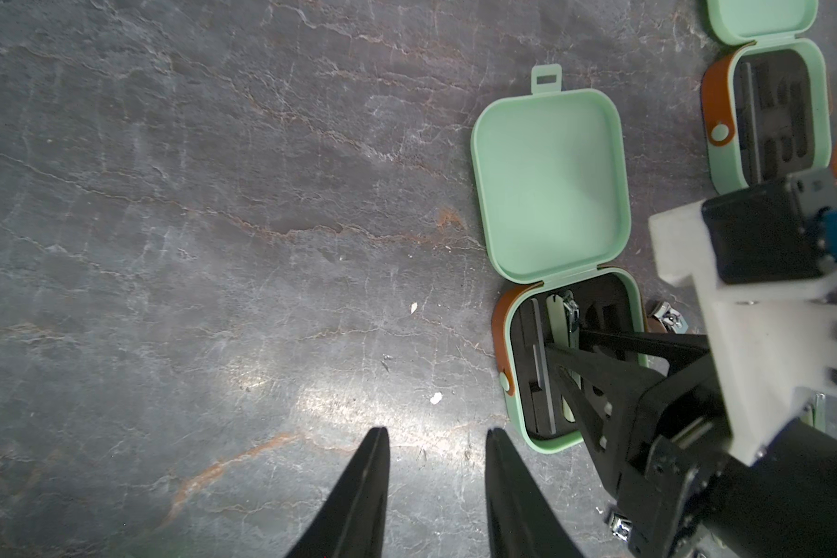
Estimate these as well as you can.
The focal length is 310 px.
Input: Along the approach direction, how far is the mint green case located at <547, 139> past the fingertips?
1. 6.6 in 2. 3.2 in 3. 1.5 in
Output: 1
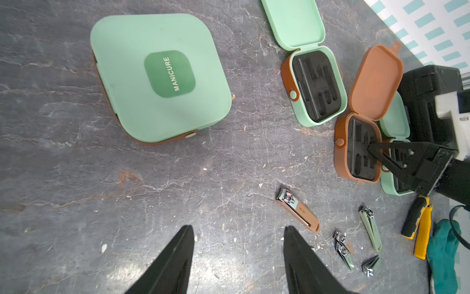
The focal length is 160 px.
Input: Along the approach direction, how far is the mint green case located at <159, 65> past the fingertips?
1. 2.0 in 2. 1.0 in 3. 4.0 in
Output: 3
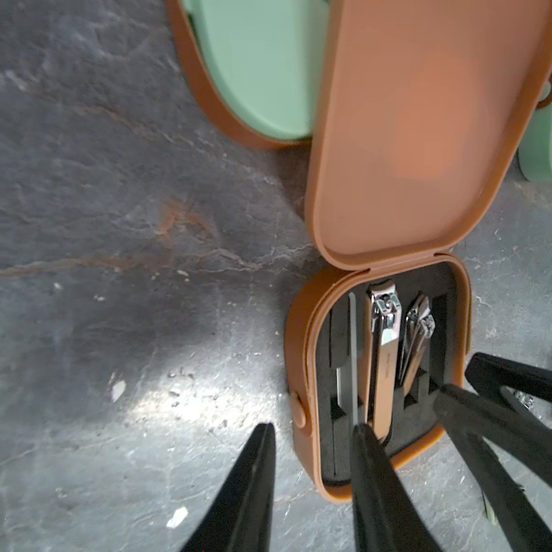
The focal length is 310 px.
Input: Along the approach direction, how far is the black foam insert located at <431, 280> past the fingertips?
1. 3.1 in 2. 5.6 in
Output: 1
